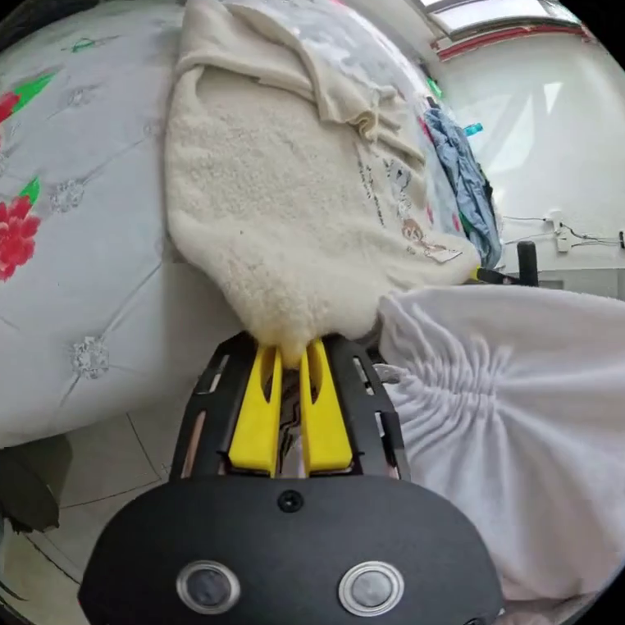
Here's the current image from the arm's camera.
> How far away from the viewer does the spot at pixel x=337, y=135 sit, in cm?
~33.9 centimetres
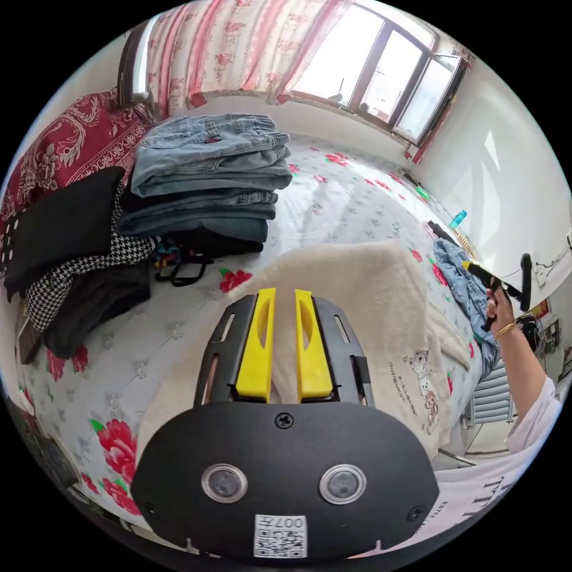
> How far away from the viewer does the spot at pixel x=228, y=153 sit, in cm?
~23.8 centimetres
